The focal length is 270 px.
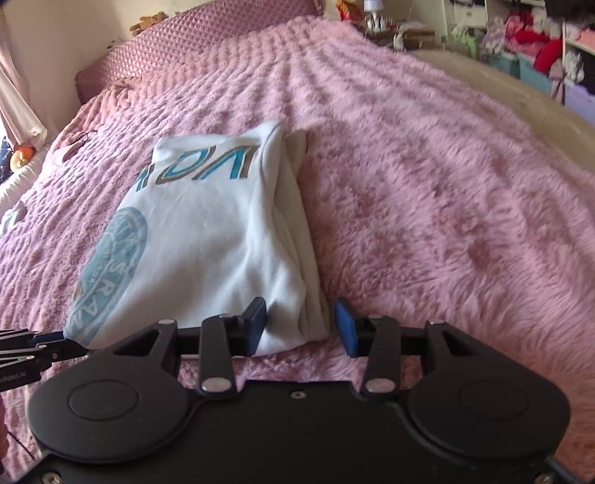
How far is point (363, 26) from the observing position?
1.076 metres

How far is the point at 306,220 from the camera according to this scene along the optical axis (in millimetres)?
222

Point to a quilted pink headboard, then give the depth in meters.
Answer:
(208, 41), 1.464 meters

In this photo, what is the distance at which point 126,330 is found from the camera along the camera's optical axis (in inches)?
6.16

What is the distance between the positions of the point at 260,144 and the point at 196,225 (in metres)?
0.121

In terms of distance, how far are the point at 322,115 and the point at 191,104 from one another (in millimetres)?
549

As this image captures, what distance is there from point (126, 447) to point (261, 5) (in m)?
2.093

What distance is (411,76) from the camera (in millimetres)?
424

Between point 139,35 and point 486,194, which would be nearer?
point 486,194

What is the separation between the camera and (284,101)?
475 millimetres

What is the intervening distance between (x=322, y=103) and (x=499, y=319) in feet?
1.295

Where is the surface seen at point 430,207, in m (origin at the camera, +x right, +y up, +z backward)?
(0.096, 0.025, -0.187)

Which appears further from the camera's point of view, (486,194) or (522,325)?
(486,194)

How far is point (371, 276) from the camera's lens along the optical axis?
16.7cm

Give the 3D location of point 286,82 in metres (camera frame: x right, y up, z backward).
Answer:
(-0.030, 0.384, -0.600)

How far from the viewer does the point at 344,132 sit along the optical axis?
307mm

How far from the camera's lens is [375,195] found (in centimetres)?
21.8

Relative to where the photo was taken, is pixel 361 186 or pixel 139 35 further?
pixel 139 35
